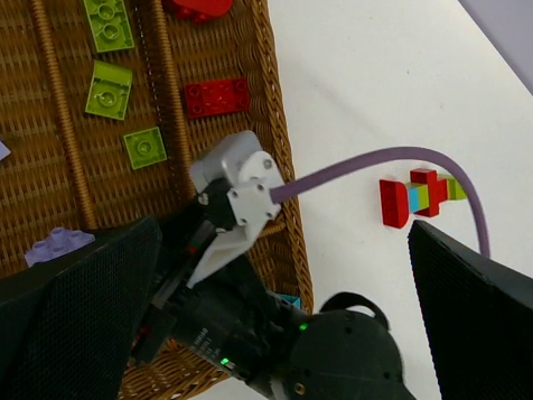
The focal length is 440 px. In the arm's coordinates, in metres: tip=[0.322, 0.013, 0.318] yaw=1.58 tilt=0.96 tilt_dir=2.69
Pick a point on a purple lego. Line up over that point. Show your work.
Purple lego: at (63, 241)
Spot straight below the gripper: (198, 198)
Gap right in the picture ≈ -0.052 m
Gap up in the picture ≈ -0.043 m
Picture right, in the arm's axes = (cos(yaw), sin(yaw)) = (cos(1.58), sin(1.58)) = (-0.009, 1.000)
Picture up, in the arm's axes = (-sin(yaw), cos(yaw)) = (-1.000, -0.009)
Move = gap right × picture right + gap up × picture up = -0.052 × (-0.009, 1.000) + (-0.043) × (-1.000, -0.009) = (0.043, -0.052) m
New position = tip + move = (0.322, 0.013) + (0.043, -0.052) = (0.365, -0.039) m
Length of the move = √(0.043² + (-0.052)²) = 0.067 m
Already lined up (within 0.02 m)? 0.067 ≥ 0.02, so no
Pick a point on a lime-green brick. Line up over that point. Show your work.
Lime-green brick: at (146, 147)
Spot straight below the gripper: (198, 198)
Gap right in the picture ≈ 0.020 m (as if seen from straight overhead; perspective puts the point's pixel left of the landing spot)
Gap up in the picture ≈ 0.026 m
Picture right, in the arm's axes = (cos(yaw), sin(yaw)) = (cos(1.58), sin(1.58)) = (-0.009, 1.000)
Picture up, in the arm's axes = (-sin(yaw), cos(yaw)) = (-1.000, -0.009)
Move = gap right × picture right + gap up × picture up = 0.020 × (-0.009, 1.000) + 0.026 × (-1.000, -0.009) = (-0.026, 0.020) m
New position = tip + move = (0.322, 0.013) + (-0.026, 0.020) = (0.296, 0.033) m
Length of the move = √((-0.026)² + 0.020²) = 0.033 m
Already lined up (within 0.02 m)? 0.033 ≥ 0.02, so no
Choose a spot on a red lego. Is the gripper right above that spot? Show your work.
Red lego: at (207, 99)
Spot straight below the gripper: (198, 198)
Gap right in the picture ≈ 0.078 m
Gap up in the picture ≈ 0.072 m
Picture right, in the arm's axes = (cos(yaw), sin(yaw)) = (cos(1.58), sin(1.58)) = (-0.009, 1.000)
Picture up, in the arm's axes = (-sin(yaw), cos(yaw)) = (-1.000, -0.009)
Move = gap right × picture right + gap up × picture up = 0.078 × (-0.009, 1.000) + 0.072 × (-1.000, -0.009) = (-0.073, 0.077) m
New position = tip + move = (0.322, 0.013) + (-0.073, 0.077) = (0.249, 0.090) m
Length of the move = √((-0.073)² + 0.077²) = 0.106 m
Lined up (within 0.02 m)? 0.106 ≥ 0.02, so no
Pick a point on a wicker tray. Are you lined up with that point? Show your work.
Wicker tray: at (18, 48)
Spot straight below the gripper: (198, 198)
Gap right in the picture ≈ -0.078 m
Gap up in the picture ≈ 0.105 m
Picture right, in the arm's axes = (cos(yaw), sin(yaw)) = (cos(1.58), sin(1.58)) = (-0.009, 1.000)
Picture up, in the arm's axes = (-sin(yaw), cos(yaw)) = (-1.000, -0.009)
Move = gap right × picture right + gap up × picture up = -0.078 × (-0.009, 1.000) + 0.105 × (-1.000, -0.009) = (-0.104, -0.079) m
New position = tip + move = (0.322, 0.013) + (-0.104, -0.079) = (0.218, -0.066) m
Length of the move = √((-0.104)² + (-0.079)²) = 0.131 m
Lined up (within 0.02 m)? 0.131 ≥ 0.02, so no
